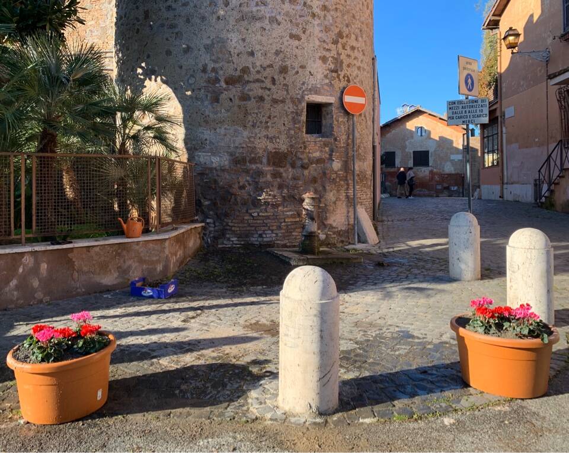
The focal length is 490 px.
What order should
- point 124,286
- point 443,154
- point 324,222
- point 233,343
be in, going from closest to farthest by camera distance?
1. point 233,343
2. point 124,286
3. point 324,222
4. point 443,154

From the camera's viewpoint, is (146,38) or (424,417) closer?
(424,417)

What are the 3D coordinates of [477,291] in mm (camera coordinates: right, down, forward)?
(2606, 881, 6590)

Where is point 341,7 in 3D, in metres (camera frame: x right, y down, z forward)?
(1.18, -4.52, 10.05)

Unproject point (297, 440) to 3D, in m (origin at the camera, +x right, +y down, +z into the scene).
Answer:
(0.08, 1.28, 2.92)

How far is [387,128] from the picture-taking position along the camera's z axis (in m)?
35.0

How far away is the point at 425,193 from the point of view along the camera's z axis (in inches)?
1267

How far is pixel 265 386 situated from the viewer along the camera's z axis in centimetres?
364

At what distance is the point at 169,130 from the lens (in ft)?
30.8

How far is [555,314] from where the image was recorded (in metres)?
5.46

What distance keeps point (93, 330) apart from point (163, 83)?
700 centimetres

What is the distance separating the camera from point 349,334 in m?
4.85

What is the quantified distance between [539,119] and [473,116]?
10.9 metres

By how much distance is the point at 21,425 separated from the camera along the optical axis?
3113mm

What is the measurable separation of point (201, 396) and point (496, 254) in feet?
23.9

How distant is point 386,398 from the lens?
11.3 feet

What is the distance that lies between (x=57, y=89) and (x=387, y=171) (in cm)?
2882

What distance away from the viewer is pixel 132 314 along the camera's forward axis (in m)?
5.60

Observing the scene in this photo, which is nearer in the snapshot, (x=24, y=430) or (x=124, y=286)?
(x=24, y=430)

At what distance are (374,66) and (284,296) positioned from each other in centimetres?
1081

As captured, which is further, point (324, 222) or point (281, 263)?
point (324, 222)

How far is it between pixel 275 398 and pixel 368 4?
33.3 feet

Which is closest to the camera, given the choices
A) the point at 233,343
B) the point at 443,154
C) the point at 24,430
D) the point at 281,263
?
the point at 24,430
